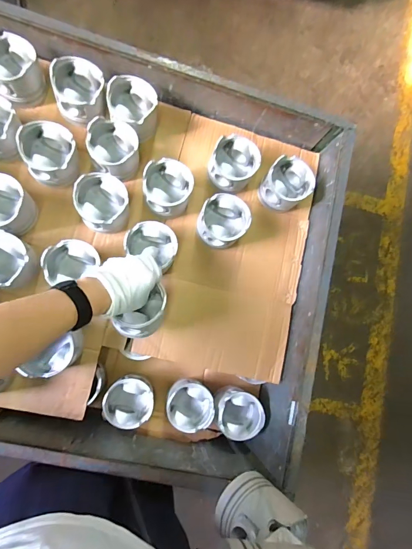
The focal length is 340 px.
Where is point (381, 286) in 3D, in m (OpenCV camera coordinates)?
(0.722, 0.049, 1.384)

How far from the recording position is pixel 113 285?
0.457 m

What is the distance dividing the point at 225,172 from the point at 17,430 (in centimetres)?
58.6

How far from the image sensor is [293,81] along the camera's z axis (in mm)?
1394

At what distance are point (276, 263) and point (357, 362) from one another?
830 mm

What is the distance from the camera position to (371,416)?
4.234 feet

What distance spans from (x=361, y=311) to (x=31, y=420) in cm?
119.9

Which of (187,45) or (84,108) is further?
(187,45)

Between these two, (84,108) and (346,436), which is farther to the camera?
(346,436)

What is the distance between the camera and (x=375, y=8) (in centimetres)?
149.3

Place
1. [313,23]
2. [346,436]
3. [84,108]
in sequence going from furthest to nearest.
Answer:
[313,23], [346,436], [84,108]

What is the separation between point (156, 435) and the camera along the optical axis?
699 mm

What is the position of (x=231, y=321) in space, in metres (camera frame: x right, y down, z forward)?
(0.052, 0.096, 0.693)

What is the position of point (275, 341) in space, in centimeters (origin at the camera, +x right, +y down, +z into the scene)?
(14.2, 13.7, 68.8)

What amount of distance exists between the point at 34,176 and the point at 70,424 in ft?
1.523

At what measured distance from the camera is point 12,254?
569 mm

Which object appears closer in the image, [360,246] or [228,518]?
[228,518]

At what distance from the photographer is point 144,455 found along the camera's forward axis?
1.910 ft

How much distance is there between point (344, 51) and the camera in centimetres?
145.7

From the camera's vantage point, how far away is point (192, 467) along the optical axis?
58.2 cm

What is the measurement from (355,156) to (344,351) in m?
0.814

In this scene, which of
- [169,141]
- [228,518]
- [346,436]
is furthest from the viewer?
[346,436]

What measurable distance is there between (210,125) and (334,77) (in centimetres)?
104.5
